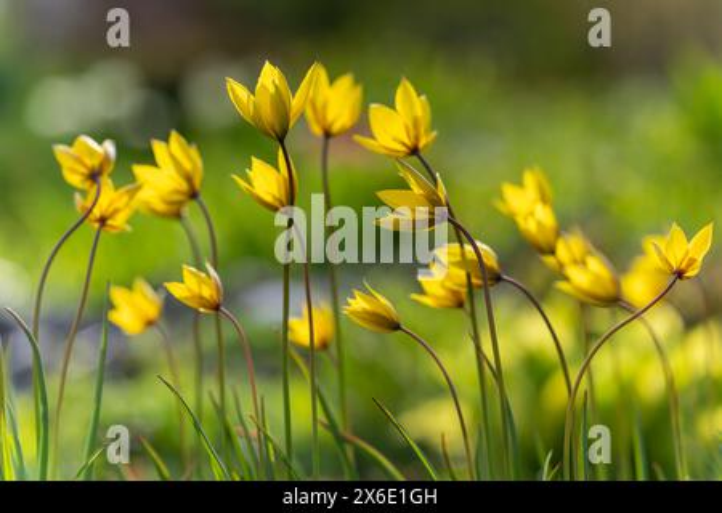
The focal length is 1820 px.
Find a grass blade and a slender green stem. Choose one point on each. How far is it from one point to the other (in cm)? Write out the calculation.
Grass blade: at (97, 391), depth: about 112.6 cm
Slender green stem: at (286, 318), depth: about 107.5 cm
Gap in the image plane: about 12.8 cm
Depth gap = 112.6 - 107.5 = 5.1 cm
Distance = sqrt(gap in the image plane^2 + depth gap^2) = sqrt(12.8^2 + 5.1^2) = 13.8 cm
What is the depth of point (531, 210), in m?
1.159
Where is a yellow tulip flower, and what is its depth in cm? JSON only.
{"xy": [271, 101], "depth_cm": 104.4}
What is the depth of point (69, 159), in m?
1.131
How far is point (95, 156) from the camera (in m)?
1.129
